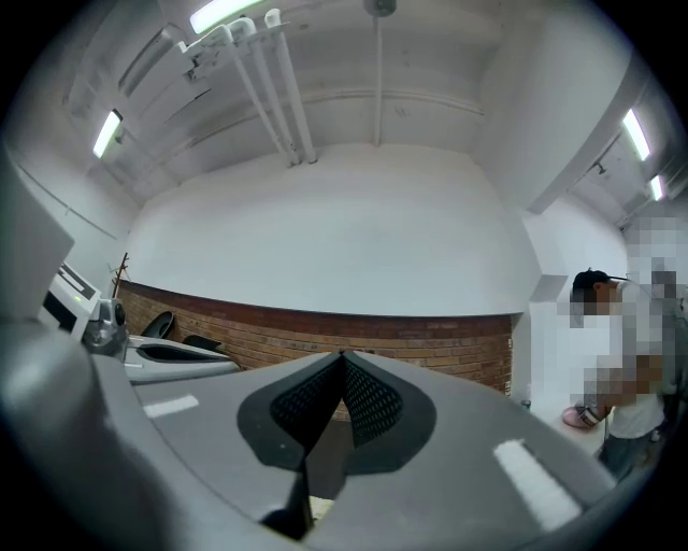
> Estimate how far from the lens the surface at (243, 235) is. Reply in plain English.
The depth is 1171 mm.
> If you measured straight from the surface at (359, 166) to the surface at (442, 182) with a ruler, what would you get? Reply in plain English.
My estimate is 736 mm.
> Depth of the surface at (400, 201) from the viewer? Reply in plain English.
Estimated at 1116 mm.
